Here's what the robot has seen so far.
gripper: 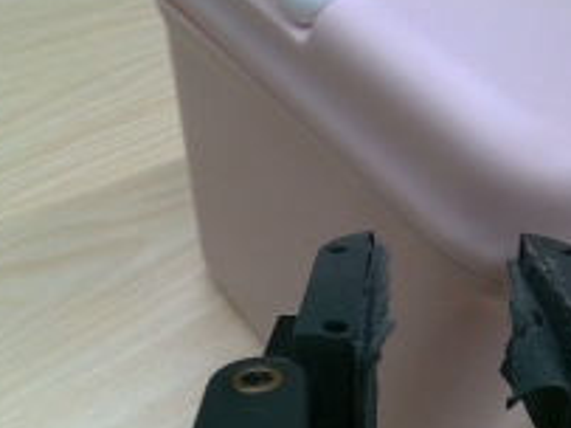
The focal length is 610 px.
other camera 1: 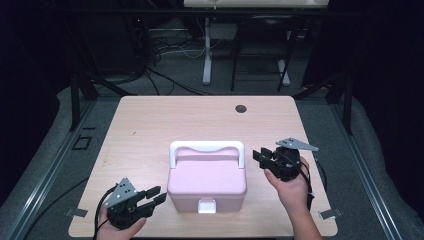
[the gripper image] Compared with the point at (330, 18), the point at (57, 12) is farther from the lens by 30 centimetres.
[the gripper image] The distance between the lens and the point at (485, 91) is 10 centimetres.
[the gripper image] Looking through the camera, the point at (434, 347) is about 13 centimetres away.
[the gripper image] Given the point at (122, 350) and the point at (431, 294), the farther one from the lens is the point at (122, 350).
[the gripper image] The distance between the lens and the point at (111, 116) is 35 centimetres.
